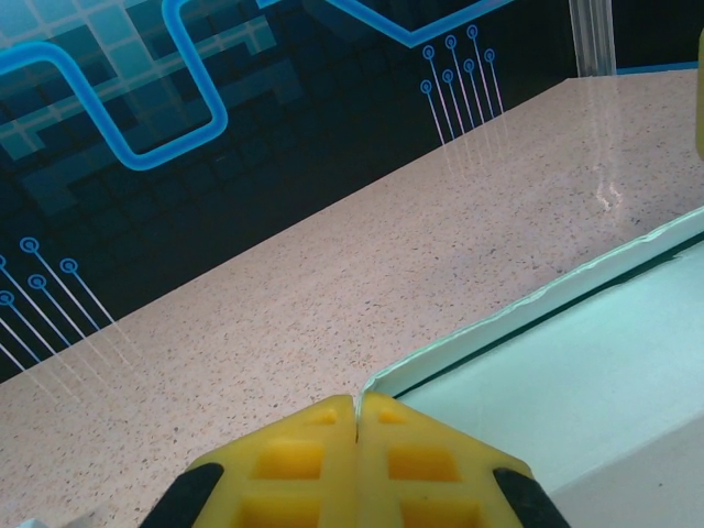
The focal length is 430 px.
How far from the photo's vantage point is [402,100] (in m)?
0.578

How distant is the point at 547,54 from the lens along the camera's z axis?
64.0 centimetres

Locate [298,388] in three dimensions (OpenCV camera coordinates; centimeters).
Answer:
(-3.6, 8.6, 29.3)

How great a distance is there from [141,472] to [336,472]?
280 millimetres

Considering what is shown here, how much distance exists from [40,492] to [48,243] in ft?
0.911

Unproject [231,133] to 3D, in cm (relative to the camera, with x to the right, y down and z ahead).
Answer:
(-14.4, -15.5, 51.1)

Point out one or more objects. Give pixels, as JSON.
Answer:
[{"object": "paper box", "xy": [572, 375]}]

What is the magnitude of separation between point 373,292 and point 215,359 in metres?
0.147

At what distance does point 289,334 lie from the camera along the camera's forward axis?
13.87 inches

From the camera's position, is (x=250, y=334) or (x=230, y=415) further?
(x=250, y=334)

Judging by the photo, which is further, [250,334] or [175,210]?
[175,210]

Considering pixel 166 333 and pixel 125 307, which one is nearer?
pixel 166 333

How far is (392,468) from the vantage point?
2.68 inches

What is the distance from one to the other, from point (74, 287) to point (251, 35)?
0.358m

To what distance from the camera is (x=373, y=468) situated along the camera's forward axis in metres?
0.063

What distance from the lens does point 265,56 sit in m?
0.500

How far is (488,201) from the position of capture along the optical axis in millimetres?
418

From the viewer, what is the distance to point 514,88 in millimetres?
637
